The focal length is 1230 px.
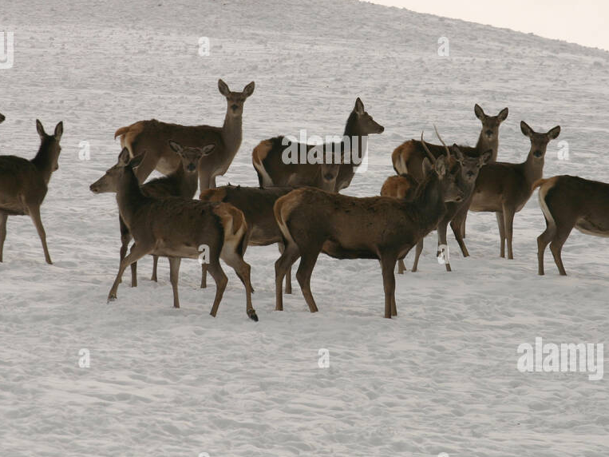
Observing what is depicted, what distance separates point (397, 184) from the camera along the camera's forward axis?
14.3 metres

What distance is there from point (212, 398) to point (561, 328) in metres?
4.31

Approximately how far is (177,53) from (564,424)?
25.3m

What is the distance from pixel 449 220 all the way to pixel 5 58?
2109 centimetres

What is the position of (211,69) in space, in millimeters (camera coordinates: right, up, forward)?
(-2315, 3962, 30602)

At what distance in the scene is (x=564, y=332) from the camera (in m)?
12.2

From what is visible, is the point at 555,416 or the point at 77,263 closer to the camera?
the point at 555,416

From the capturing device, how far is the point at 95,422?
879cm

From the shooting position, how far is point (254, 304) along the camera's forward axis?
12.6 m

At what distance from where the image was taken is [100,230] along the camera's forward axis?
16.2 meters

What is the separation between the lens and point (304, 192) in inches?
483

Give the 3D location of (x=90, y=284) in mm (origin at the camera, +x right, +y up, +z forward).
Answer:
(-2246, -590, 12948)

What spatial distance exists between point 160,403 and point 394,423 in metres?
1.76

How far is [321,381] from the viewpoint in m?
10.1

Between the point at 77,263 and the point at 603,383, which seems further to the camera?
the point at 77,263

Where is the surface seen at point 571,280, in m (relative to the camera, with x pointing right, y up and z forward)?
(3.10, -0.60, 14.23)

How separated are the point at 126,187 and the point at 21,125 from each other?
1115 cm

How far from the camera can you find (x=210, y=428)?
883 cm

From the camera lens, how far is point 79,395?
938 cm

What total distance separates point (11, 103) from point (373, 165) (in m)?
8.64

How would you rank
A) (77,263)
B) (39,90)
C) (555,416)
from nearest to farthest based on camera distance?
(555,416) < (77,263) < (39,90)

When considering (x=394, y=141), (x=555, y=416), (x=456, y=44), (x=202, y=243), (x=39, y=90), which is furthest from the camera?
(x=456, y=44)
